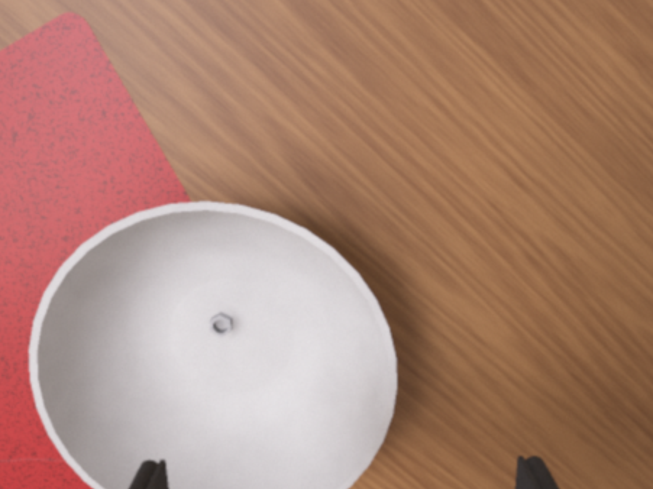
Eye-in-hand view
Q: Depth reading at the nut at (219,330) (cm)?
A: 26.2 centimetres
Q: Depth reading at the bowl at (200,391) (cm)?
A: 27.2 centimetres
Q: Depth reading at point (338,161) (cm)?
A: 24.9 centimetres
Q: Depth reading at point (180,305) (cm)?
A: 26.1 centimetres
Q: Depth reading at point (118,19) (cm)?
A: 23.5 centimetres
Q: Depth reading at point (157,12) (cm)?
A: 23.4 centimetres
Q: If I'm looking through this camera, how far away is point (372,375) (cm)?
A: 23.7 centimetres
